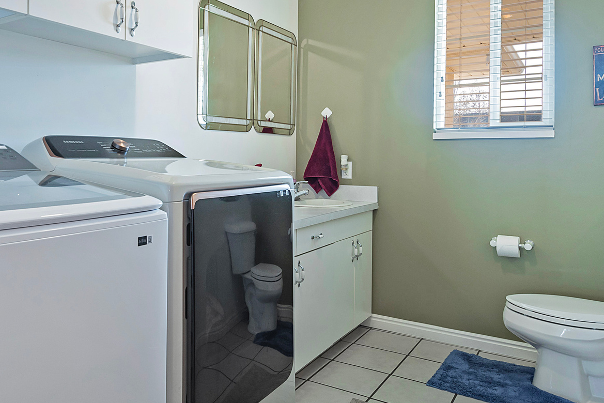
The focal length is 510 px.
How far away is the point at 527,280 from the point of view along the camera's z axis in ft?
10.2

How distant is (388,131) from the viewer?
3.40m

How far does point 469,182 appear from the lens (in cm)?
320

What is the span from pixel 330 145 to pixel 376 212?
539 millimetres

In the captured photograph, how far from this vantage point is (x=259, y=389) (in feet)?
5.76

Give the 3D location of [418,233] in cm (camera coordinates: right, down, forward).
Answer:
(72, 19, 337)

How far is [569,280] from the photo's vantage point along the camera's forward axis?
9.94ft

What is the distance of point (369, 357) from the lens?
306 cm

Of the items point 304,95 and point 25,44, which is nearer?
point 25,44

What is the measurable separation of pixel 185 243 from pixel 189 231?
4 cm

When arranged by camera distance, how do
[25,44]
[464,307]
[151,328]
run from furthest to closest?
[464,307] → [25,44] → [151,328]

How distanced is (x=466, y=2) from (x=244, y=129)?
5.11 ft

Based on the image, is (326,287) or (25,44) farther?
(326,287)

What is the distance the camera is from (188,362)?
4.68 feet

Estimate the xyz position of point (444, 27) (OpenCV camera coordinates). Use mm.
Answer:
(869, -1091, 3214)

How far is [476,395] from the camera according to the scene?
2.65m

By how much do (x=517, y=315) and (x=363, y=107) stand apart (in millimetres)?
1547

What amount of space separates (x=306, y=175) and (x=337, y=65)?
801 millimetres

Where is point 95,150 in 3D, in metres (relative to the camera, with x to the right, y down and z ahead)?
(-0.80, -0.20, 1.85)

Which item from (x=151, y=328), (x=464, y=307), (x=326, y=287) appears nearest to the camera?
(x=151, y=328)

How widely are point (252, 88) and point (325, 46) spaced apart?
73 centimetres

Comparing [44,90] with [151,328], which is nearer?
[151,328]

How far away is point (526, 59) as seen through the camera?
3014 mm
